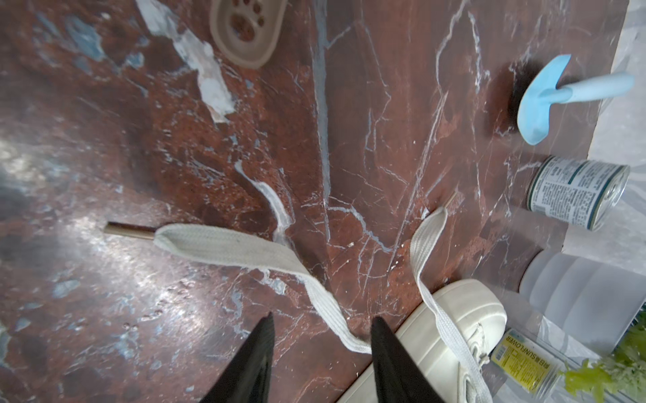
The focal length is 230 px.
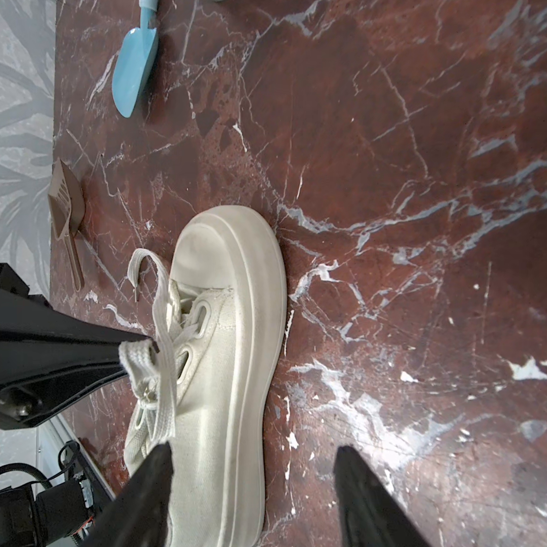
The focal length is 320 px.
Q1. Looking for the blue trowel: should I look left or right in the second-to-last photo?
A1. right

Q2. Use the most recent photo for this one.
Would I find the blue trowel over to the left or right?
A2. left

